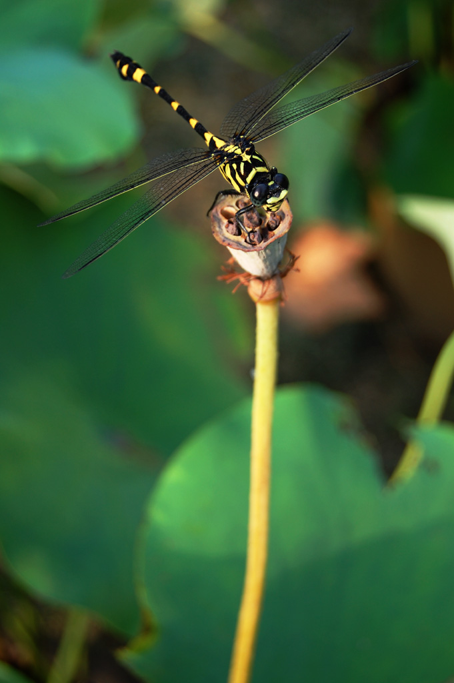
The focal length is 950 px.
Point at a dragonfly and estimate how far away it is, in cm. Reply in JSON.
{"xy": [219, 149], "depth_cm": 21.3}
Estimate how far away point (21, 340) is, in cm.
27.4
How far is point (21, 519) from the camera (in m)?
0.258
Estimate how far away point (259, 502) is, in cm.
18.4
